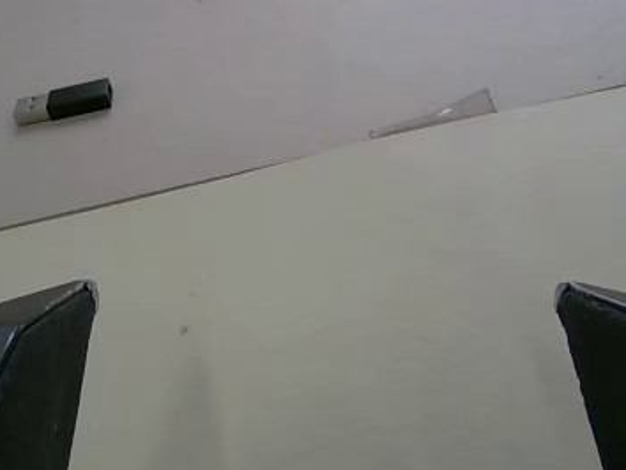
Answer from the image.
- nearer of the spot at (138, 227) and the small black USB stick at (62, 105): The spot at (138, 227)
- direct distance the spot at (416, 140)–the small black USB stick at (62, 105): 13.3 centimetres
- farther target (the spot at (600, 345), the spot at (225, 379)): The spot at (225, 379)
- the spot at (117, 122) or the spot at (324, 168) farther away: The spot at (117, 122)
- 3D dist the spot at (138, 227) to the spot at (225, 379): 6.7 centimetres
